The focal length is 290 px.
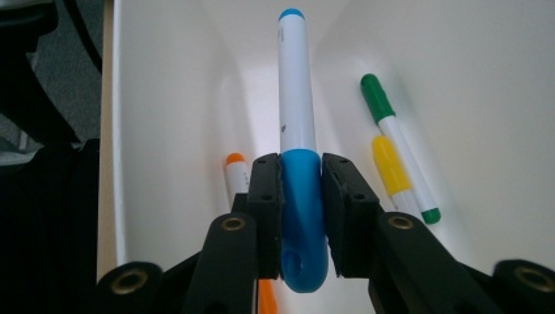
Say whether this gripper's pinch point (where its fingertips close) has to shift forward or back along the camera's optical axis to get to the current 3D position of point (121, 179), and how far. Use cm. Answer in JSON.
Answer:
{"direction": "back", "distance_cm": 3.7}

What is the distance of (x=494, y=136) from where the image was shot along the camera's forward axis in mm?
170

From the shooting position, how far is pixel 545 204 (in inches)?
5.87

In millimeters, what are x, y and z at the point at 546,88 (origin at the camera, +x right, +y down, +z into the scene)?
(130, -33, 136)

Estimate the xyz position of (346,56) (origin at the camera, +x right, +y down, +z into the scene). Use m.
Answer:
(0.063, -0.092, 0.260)

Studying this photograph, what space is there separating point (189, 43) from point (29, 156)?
1.021ft

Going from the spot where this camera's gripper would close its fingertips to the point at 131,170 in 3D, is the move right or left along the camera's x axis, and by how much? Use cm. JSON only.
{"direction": "left", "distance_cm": 5.1}

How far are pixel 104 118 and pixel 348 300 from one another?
9.76 inches

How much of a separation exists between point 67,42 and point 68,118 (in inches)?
13.42

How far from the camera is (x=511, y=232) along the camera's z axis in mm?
170

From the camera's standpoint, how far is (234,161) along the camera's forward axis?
214 millimetres

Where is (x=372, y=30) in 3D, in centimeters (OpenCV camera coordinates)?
(8.0, -10.6, 23.8)

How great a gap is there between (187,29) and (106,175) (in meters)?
0.132

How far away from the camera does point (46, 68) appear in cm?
101.7

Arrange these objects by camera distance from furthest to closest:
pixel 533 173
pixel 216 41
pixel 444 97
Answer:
pixel 216 41, pixel 444 97, pixel 533 173

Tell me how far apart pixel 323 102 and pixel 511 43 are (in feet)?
0.438

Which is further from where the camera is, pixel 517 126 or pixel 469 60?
pixel 469 60

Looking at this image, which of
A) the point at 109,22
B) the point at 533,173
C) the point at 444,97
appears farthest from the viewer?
the point at 109,22

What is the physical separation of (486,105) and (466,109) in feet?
0.050

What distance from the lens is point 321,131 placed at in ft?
0.801

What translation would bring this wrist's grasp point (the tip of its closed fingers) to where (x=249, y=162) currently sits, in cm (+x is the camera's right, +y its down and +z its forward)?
(-3.1, -0.2, 11.8)

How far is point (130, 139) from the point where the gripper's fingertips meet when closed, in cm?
6.1

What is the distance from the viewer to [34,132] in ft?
1.401

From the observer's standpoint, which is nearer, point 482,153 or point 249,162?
point 482,153

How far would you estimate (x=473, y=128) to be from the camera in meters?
0.184

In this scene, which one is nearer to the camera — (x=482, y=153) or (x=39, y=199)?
(x=482, y=153)

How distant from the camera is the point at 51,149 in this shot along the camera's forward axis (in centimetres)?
32.0
